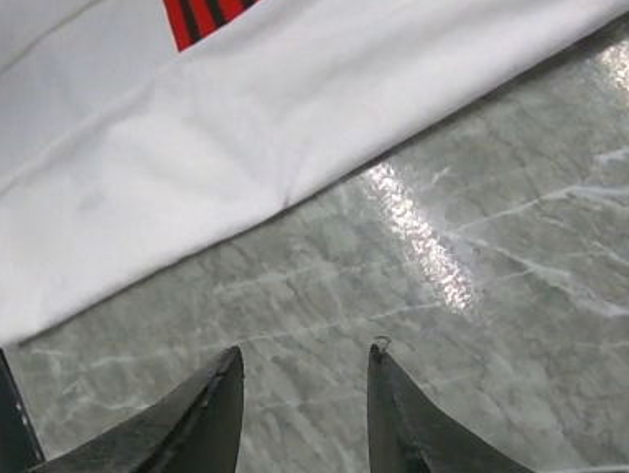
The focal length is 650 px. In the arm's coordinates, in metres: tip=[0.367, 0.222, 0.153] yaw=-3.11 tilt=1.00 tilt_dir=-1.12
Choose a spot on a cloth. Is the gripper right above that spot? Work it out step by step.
Cloth: pixel (157, 81)
Going straight down, the gripper lands at: (498, 328)
Error right in the picture ~ -0.196 m
Error up in the picture ~ 0.133 m
Picture right, in the arm's axes = (cos(yaw), sin(yaw)) = (cos(-3.11), sin(-3.11)) = (-1.000, -0.032)
Picture up, in the arm's axes = (-sin(yaw), cos(yaw)) = (0.032, -1.000)
Move = error right * picture right + error up * picture up = -0.196 * (-1.000, -0.032) + 0.133 * (0.032, -1.000) = (0.200, -0.127) m
Target = tip + move = (0.367, 0.222) + (0.200, -0.127) = (0.567, 0.095) m
Distance to move = sqrt(0.200**2 + (-0.127)**2) = 0.237 m
Lined up (within 0.02 m)? 0.237 >= 0.02, so no
